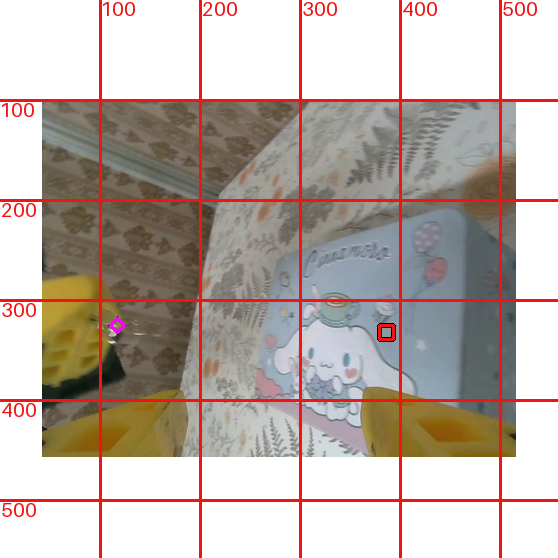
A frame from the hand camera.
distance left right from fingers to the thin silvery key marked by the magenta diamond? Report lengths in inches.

3.5 inches left

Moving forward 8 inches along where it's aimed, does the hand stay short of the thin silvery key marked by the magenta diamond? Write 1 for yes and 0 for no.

0

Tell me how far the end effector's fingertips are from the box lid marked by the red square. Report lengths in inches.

3.8 inches

